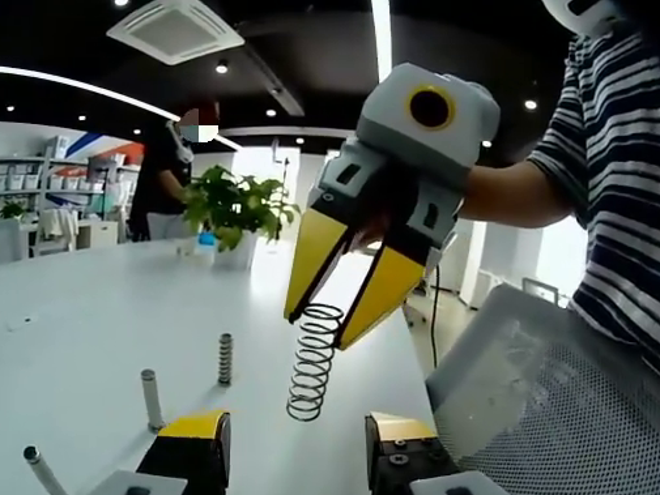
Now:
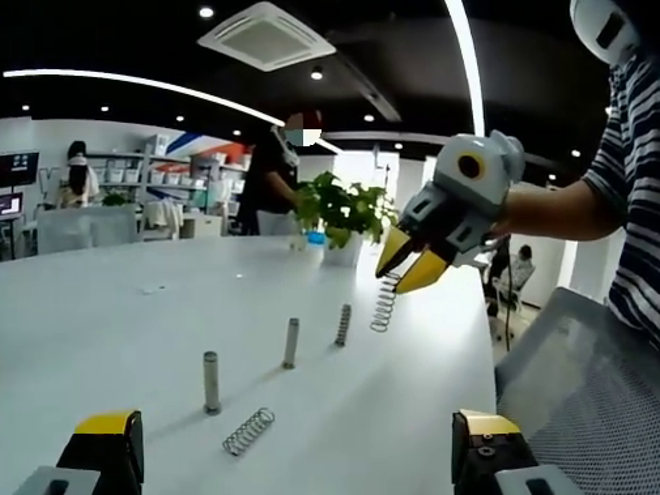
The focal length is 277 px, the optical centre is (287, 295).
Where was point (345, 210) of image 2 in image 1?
[236, 208]
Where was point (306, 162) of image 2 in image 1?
[203, 159]
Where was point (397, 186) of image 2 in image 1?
[297, 180]
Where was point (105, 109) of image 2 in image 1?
[10, 108]
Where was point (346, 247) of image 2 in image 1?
[238, 248]
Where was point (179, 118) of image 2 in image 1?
[81, 117]
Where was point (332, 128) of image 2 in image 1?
[233, 124]
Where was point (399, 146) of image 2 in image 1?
[300, 141]
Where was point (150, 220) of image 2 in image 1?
[46, 230]
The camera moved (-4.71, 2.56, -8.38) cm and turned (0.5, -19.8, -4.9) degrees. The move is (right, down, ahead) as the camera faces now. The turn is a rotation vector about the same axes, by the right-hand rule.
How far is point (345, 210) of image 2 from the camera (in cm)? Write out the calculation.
Same point in image 1: (236, 208)
Lens distortion: small
With the camera's turn undone = (236, 208) rotated by (-0.5, 19.8, 4.9) degrees = (340, 211)
Disparity in x = 340 - 345 = -5 px, too small to triangulate
Estimated depth: about 85.7 cm
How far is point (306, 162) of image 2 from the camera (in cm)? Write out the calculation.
Same point in image 1: (203, 159)
Lens distortion: too large to triangulate
Estimated depth: about 489.0 cm
